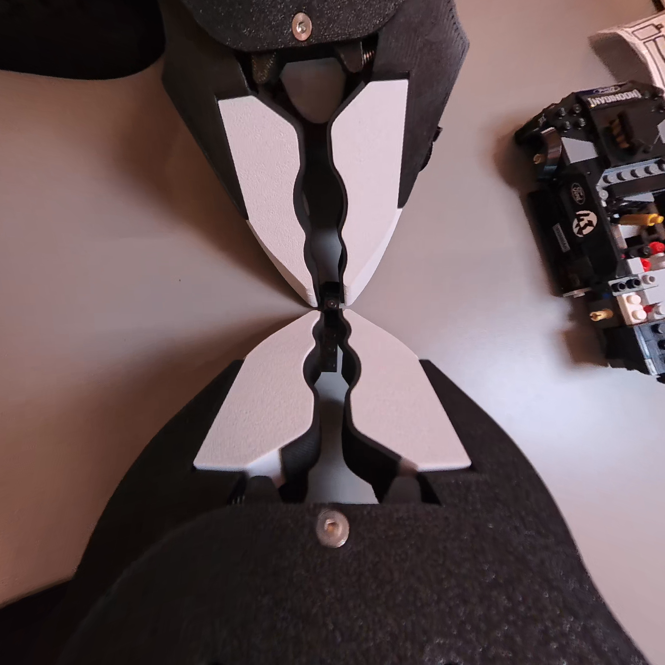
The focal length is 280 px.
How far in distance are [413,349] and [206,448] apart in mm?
120

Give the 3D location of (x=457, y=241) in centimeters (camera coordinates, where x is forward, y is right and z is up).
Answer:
(16.7, 7.5, 5.4)

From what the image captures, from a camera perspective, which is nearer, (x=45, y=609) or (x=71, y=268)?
(x=45, y=609)

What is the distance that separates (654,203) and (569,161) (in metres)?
0.06

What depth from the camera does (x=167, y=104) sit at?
17.4 cm

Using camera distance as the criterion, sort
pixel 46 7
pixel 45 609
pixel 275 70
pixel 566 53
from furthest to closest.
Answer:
pixel 566 53
pixel 46 7
pixel 45 609
pixel 275 70

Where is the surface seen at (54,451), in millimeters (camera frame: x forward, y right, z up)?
(146, -145, -62)

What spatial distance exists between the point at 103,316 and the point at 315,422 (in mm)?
152

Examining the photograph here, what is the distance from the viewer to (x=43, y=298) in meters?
0.16

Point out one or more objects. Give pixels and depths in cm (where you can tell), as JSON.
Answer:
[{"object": "black lego car", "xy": [611, 230]}, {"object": "black lego bar", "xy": [328, 344]}, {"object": "paper sheet", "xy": [641, 47], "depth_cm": 17.1}]

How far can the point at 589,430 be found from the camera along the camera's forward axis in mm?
154

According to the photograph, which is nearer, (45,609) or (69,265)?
(45,609)

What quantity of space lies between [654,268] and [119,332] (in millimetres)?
291

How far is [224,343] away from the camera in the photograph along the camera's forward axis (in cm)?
15.6

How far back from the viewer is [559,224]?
0.523 ft

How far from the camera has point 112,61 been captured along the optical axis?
0.17 meters

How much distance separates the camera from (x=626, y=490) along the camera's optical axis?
0.494 feet

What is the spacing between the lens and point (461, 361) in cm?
15.8
